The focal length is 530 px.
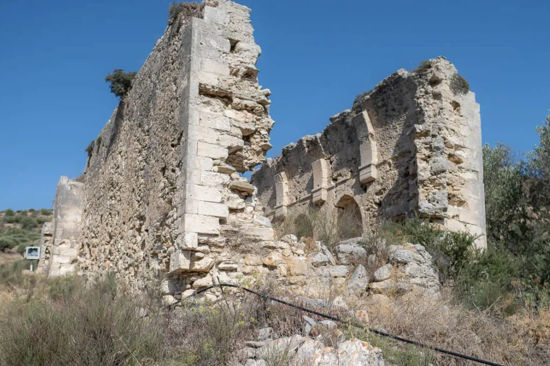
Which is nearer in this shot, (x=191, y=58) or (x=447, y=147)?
(x=191, y=58)

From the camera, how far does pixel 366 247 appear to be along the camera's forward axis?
8.10 metres

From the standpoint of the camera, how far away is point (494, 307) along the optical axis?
675cm

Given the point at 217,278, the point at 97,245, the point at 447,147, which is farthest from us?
the point at 97,245

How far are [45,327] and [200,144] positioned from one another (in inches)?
134

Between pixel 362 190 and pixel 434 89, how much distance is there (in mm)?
3691

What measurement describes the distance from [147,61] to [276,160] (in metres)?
7.49

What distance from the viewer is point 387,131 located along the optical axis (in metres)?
12.7

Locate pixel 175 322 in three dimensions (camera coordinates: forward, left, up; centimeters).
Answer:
(574, 106, -149)

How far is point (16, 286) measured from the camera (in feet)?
37.7

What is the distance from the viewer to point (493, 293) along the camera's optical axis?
7.24 metres

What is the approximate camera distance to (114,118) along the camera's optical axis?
1241 centimetres

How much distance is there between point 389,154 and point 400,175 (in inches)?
29.6

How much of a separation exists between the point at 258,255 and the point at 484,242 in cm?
477

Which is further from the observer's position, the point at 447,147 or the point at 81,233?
the point at 81,233

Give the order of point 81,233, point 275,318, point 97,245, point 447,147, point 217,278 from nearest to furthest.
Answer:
point 275,318 → point 217,278 → point 447,147 → point 97,245 → point 81,233

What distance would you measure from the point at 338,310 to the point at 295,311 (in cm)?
49

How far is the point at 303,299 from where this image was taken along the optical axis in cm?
614

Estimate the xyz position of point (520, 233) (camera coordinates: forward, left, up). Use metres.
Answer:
(13.40, -6.28, -1.30)

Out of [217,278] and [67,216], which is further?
[67,216]

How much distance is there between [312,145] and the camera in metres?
15.5

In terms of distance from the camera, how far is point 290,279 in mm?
7234

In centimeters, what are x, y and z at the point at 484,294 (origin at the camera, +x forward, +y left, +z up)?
(710, -284, -151)
